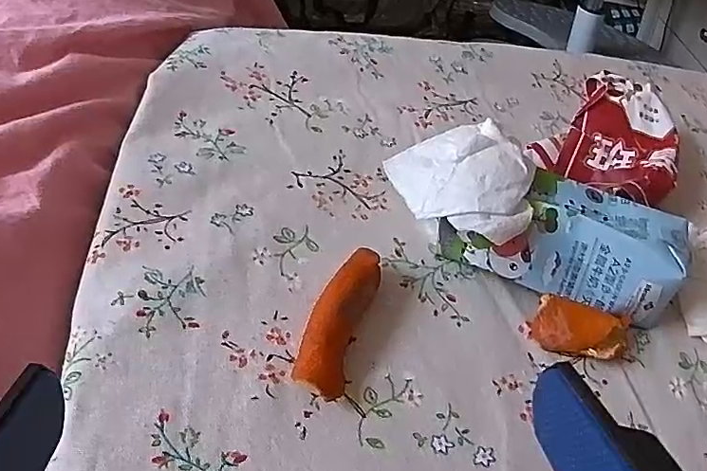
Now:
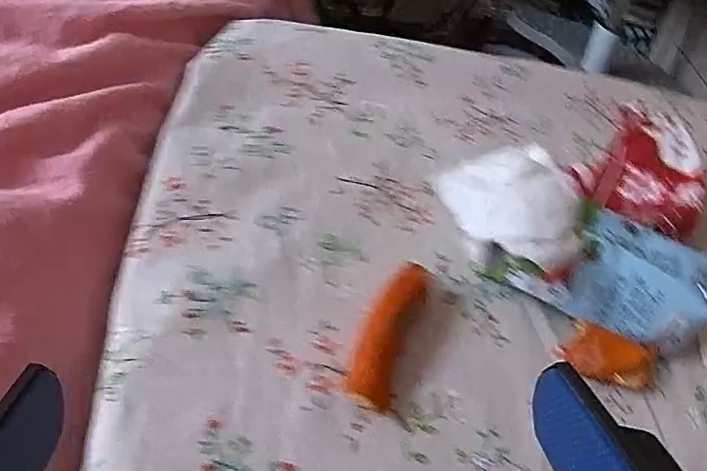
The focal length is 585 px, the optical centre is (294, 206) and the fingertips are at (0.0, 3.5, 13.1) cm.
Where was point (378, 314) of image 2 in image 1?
[328, 301]
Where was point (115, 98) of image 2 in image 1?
[73, 114]
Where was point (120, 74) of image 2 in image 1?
[80, 92]
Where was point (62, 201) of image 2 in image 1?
[21, 215]
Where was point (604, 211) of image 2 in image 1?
[565, 182]
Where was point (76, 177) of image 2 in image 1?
[34, 192]
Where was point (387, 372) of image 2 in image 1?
[339, 359]
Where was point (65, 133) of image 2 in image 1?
[25, 151]
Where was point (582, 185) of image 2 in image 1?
[546, 159]
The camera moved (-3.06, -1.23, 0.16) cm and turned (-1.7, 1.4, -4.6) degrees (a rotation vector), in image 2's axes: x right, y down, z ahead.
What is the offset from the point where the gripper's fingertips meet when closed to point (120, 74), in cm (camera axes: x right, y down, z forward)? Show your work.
In image 1: (80, 92)
Lens distortion: too large to triangulate
Depth by eye ≈ 33.2 cm
Right of the camera ≈ -10.3 cm
Down from the camera ≈ -7.9 cm
Offset = (right, down, depth) − fingertips = (-10.3, -7.9, 33.2) − (0.0, 3.5, 13.1) = (-10.3, -11.4, 20.1) cm
Is that point where the fingertips would close? no
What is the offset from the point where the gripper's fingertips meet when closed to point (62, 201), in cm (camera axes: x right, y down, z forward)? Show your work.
In image 1: (21, 215)
Lens distortion: too large to triangulate
Depth by eye ≈ 26.3 cm
Right of the camera ≈ -11.1 cm
Down from the camera ≈ -0.2 cm
Offset = (right, down, depth) − fingertips = (-11.1, -0.2, 26.3) − (0.0, 3.5, 13.1) = (-11.1, -3.7, 13.2) cm
Is that point where the fingertips would close? no
